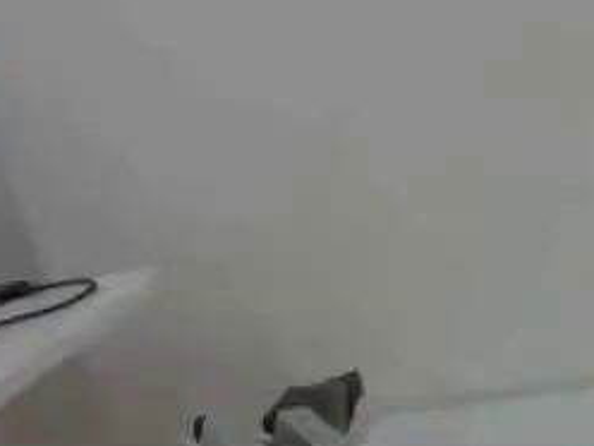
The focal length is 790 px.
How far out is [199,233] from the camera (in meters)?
0.80

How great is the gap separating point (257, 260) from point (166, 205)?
103 millimetres

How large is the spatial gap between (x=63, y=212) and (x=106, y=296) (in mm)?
216

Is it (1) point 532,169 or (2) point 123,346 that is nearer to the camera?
(1) point 532,169

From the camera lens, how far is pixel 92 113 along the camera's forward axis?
0.81 m

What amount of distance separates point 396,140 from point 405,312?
16.5cm

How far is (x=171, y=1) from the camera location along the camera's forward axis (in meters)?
0.74

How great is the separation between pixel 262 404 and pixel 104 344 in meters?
0.18

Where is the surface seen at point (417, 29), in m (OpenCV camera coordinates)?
(0.103, -0.164, 0.661)

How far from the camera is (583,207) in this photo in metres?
0.65

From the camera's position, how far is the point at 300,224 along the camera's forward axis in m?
0.76

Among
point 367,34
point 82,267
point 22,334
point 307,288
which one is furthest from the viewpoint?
point 82,267

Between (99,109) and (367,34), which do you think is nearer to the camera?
(367,34)

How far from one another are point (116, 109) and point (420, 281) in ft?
1.08

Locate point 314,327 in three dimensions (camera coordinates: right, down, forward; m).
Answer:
(0.021, 0.100, 0.784)

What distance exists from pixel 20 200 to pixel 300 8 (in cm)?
35.9

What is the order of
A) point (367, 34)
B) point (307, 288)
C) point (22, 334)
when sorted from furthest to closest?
point (307, 288), point (367, 34), point (22, 334)

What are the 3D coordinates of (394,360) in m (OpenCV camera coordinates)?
(0.095, 0.132, 0.762)

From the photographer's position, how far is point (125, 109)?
79.2cm

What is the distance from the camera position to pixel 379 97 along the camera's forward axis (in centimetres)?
69.1

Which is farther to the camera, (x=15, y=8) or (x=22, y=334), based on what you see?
(x=15, y=8)

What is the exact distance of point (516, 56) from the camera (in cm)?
63.4

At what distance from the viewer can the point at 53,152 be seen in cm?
83.6
